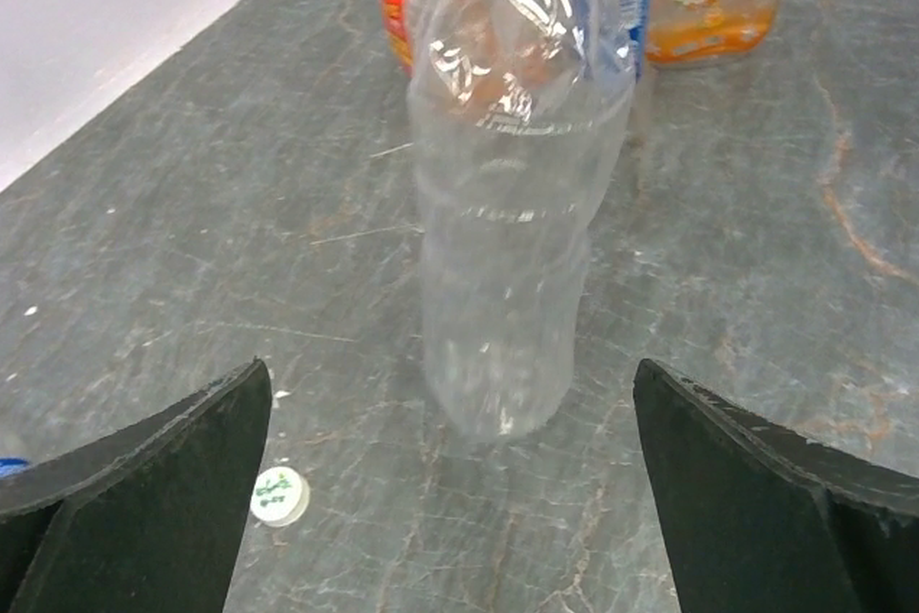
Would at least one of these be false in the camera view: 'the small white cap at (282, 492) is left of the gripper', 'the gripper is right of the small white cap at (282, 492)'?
No
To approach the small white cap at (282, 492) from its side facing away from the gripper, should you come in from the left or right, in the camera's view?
Left
